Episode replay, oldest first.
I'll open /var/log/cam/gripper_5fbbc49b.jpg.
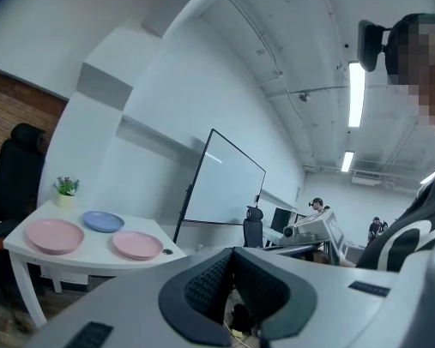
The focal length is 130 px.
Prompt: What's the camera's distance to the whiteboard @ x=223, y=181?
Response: 1.40 metres

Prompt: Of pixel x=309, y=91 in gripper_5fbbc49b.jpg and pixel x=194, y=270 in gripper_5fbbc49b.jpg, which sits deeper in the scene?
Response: Pixel x=309, y=91 in gripper_5fbbc49b.jpg

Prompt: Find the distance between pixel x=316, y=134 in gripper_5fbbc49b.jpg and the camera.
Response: 2.80 metres

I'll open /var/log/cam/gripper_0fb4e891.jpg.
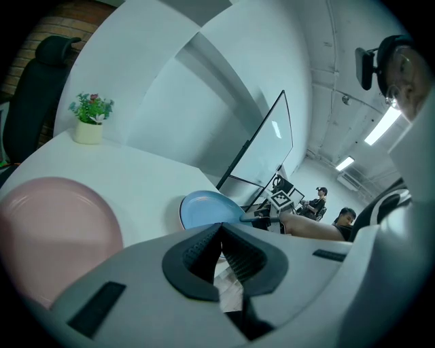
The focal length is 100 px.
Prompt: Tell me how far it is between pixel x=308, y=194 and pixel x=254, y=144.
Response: 4.78 metres

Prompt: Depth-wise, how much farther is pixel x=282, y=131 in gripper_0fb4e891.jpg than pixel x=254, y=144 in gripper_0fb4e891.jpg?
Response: 0.19 metres

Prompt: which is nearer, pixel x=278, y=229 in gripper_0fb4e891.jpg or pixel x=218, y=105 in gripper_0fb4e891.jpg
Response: Pixel x=278, y=229 in gripper_0fb4e891.jpg

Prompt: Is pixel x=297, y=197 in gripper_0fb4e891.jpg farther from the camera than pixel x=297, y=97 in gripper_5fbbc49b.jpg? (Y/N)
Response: Y

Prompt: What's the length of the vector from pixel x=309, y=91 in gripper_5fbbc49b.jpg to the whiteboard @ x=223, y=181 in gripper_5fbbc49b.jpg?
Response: 1.99 metres

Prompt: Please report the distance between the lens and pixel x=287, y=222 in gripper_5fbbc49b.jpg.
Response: 2.22 metres

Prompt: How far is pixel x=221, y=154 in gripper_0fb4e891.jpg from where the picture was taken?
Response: 1.11 metres

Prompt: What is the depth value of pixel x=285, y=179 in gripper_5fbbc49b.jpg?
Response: 3.12 metres

